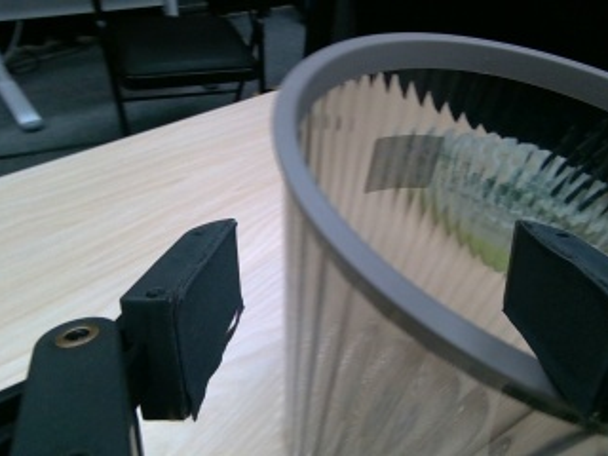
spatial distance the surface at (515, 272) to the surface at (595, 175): 180 millimetres
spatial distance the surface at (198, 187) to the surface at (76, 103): 1609 millimetres
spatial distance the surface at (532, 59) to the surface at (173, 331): 236 millimetres
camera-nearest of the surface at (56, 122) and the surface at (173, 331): the surface at (173, 331)
